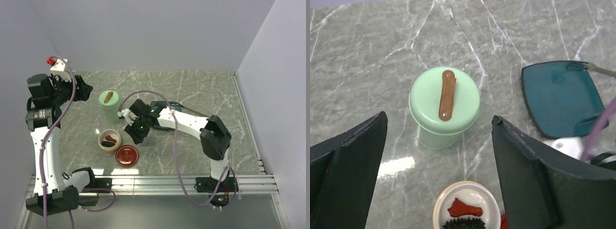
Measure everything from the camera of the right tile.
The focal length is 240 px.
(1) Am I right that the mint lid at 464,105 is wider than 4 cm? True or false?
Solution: true
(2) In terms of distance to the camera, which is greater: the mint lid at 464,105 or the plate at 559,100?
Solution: plate
